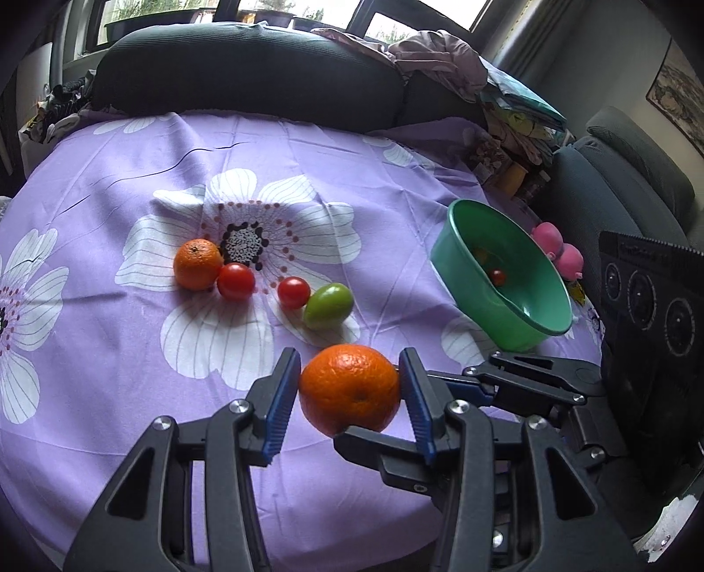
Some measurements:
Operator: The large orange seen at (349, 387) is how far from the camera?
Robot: 9.8 cm.
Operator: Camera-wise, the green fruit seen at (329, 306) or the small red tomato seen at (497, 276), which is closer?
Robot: The green fruit.
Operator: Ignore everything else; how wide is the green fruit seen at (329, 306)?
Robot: 4.3 cm.
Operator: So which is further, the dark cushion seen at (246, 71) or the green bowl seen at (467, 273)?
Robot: The dark cushion.
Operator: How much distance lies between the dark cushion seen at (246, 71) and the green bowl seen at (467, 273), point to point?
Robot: 54.9 cm.
